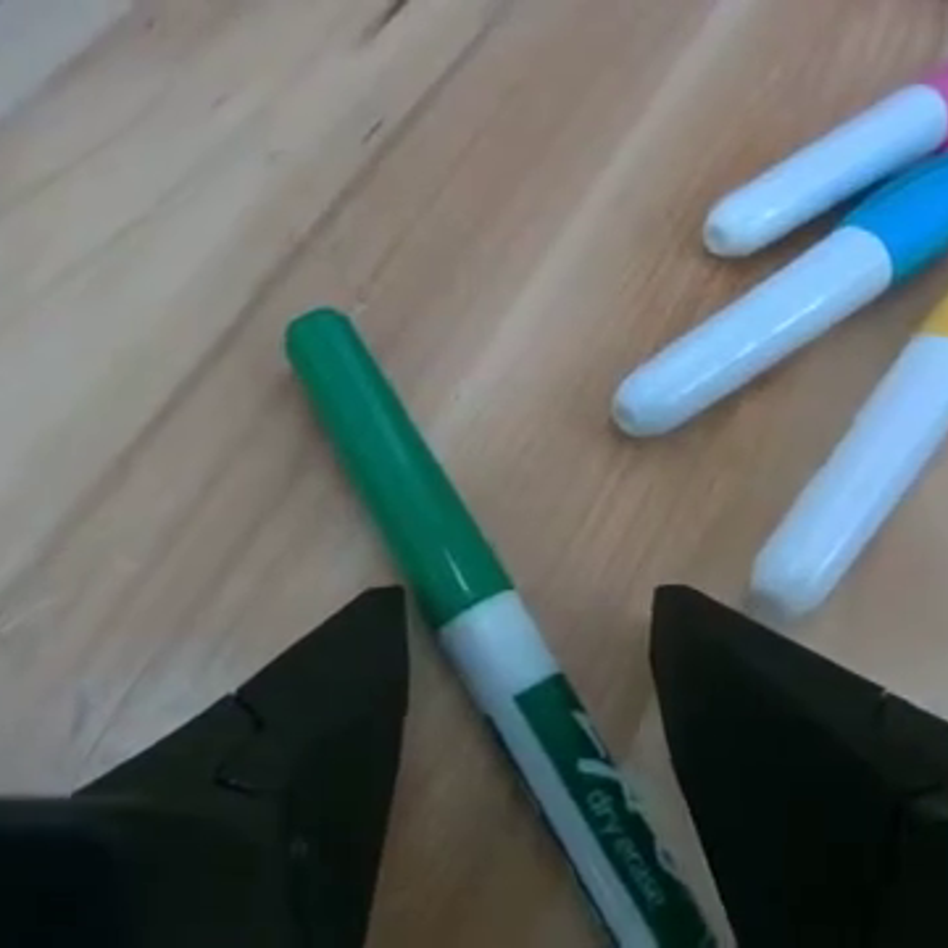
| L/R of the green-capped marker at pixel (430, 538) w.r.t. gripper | Left. |
